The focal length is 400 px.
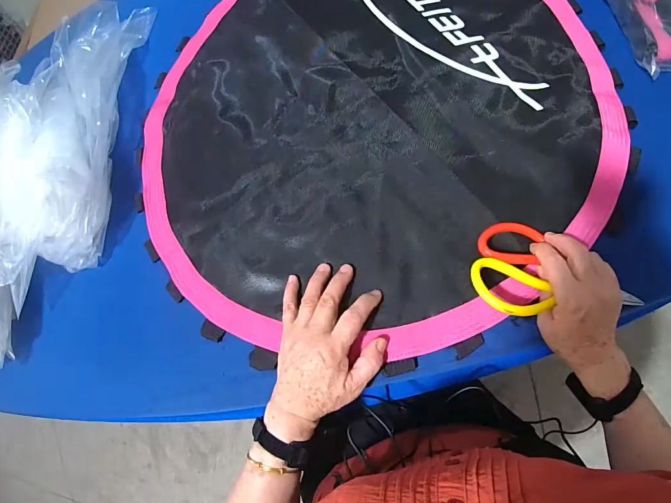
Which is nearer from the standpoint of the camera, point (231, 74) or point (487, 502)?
point (487, 502)

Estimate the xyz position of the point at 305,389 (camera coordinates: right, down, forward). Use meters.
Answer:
(-0.037, 0.145, 0.404)

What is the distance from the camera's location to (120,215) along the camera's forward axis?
573 mm

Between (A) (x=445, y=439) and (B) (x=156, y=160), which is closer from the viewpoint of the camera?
(A) (x=445, y=439)

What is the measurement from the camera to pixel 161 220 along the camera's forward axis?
1.779 ft

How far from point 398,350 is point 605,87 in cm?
44.4

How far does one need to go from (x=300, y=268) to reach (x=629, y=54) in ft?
1.884

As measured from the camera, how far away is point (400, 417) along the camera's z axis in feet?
1.717

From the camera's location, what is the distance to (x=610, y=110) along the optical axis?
1.314ft

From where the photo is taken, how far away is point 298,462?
0.396 meters

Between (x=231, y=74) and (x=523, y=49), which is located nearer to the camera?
(x=523, y=49)

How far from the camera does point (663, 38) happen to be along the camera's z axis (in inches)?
14.72

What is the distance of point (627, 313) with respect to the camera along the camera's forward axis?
0.365 metres

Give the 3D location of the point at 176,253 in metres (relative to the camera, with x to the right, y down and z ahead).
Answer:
(-0.223, 0.006, 0.523)

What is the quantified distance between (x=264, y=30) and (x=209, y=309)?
1.450 ft

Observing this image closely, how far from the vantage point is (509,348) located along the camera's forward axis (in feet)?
1.373

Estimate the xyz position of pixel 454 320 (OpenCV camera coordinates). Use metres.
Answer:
(0.128, 0.076, 0.420)

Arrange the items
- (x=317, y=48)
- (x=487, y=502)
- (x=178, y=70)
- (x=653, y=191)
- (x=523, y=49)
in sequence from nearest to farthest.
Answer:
(x=487, y=502)
(x=653, y=191)
(x=523, y=49)
(x=317, y=48)
(x=178, y=70)

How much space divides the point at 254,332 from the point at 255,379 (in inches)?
2.38

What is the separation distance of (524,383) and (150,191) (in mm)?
1053

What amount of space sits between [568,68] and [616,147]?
0.493 ft

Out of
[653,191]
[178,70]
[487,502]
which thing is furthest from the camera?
[178,70]

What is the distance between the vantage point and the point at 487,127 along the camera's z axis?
0.456 metres
